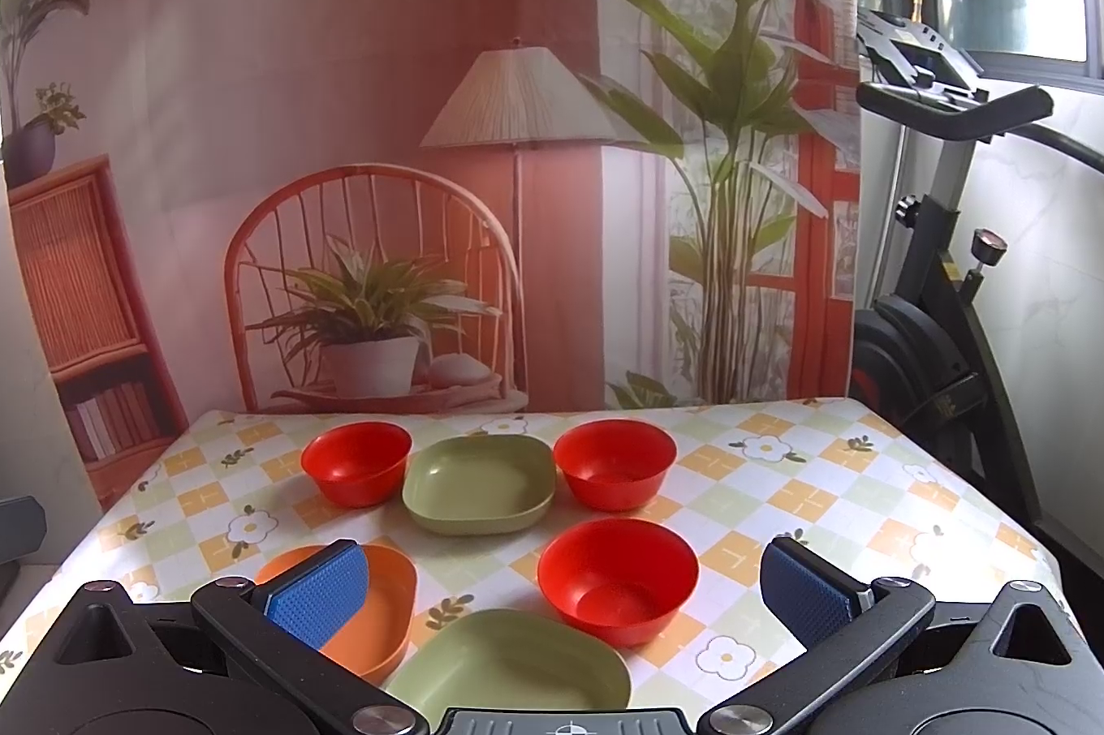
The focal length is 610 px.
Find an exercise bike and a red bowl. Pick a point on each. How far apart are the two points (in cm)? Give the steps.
Exercise bike: at (923, 356), depth ≈ 84.3 cm
Red bowl: at (616, 462), depth ≈ 64.3 cm
Difference in the image plane ≈ 53.0 cm
Depth difference = 84.3 - 64.3 = 20.0 cm
Total distance = √(difference in the image plane² + depth difference²) = √(53.0² + 20.0²) = 56.6 cm
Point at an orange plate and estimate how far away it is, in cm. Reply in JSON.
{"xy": [368, 645], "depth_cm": 43.2}
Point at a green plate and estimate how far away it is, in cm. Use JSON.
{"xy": [494, 659], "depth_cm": 41.7}
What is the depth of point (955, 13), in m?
0.98
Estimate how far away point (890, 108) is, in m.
0.58
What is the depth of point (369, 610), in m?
0.47
